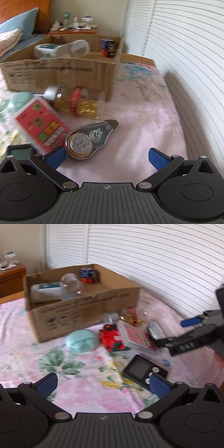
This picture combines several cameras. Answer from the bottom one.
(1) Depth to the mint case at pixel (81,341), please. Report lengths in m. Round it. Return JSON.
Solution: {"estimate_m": 0.25}
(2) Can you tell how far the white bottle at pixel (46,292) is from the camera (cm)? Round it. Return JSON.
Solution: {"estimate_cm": 31}
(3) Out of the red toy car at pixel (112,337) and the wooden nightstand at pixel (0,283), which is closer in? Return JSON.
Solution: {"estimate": "red toy car"}
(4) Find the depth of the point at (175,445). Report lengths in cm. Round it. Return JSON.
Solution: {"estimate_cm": 4}
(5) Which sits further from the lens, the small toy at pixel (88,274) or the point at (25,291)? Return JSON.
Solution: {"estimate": "small toy at pixel (88,274)"}
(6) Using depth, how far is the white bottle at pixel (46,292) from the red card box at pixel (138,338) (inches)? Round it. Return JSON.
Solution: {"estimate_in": 10}
